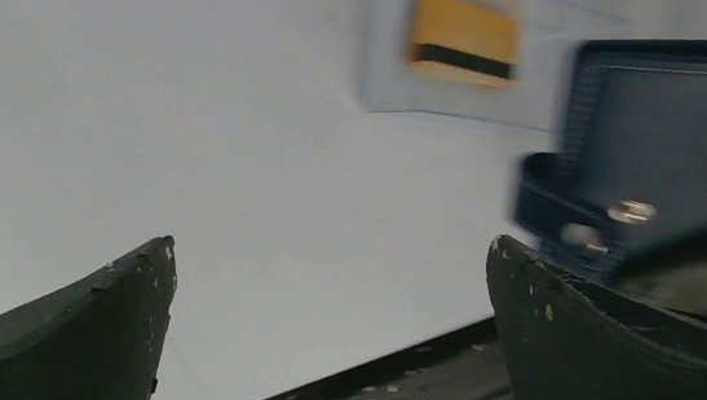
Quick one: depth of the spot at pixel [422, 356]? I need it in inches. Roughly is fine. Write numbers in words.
seventeen inches
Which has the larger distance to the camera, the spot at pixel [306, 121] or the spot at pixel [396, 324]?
the spot at pixel [396, 324]
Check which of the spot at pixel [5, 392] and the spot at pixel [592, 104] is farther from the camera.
the spot at pixel [592, 104]
